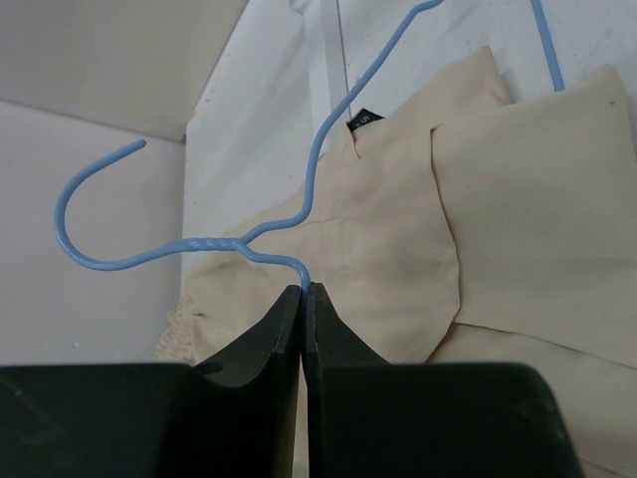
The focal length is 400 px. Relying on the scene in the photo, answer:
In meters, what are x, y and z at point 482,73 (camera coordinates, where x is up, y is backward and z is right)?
(0.079, -0.183, 0.076)

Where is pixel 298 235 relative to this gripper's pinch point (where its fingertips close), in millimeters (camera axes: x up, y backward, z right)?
(24, -131, -11)

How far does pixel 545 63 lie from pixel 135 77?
2.350 ft

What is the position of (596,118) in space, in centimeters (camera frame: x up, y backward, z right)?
(4.3, -13.6, 9.7)

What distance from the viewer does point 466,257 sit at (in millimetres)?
170

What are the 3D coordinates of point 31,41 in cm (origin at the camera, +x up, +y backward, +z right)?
(31.7, -61.5, -45.7)

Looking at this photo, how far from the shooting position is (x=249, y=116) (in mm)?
518

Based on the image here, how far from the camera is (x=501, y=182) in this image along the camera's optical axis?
0.16m

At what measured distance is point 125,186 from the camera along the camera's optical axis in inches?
32.37

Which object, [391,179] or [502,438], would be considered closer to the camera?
[502,438]

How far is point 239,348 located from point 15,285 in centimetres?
76.9

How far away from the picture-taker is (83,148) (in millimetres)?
799

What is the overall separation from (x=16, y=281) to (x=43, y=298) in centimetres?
5.0

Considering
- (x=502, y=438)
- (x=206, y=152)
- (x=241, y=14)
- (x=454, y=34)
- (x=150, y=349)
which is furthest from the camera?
(x=150, y=349)

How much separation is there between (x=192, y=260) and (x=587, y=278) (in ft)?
2.12

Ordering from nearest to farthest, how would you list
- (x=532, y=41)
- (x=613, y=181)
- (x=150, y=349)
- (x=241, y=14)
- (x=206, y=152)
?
1. (x=613, y=181)
2. (x=532, y=41)
3. (x=241, y=14)
4. (x=206, y=152)
5. (x=150, y=349)

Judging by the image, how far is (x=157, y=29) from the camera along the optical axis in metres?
0.61

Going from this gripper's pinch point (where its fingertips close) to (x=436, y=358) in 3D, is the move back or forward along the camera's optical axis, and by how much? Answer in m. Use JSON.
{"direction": "forward", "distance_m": 0.025}

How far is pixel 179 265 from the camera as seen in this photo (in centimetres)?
83.1

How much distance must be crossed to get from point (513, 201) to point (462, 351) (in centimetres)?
6.4

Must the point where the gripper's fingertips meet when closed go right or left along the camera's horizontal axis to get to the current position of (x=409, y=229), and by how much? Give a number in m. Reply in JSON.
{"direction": "right", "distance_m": 0.050}

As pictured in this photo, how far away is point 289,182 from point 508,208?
267 mm

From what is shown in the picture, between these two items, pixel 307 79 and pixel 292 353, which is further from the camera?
pixel 307 79

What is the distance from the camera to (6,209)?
69.3 centimetres

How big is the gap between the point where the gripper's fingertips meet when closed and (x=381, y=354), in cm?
7.7

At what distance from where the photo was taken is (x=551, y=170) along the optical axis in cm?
14.4

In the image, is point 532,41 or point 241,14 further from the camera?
point 241,14
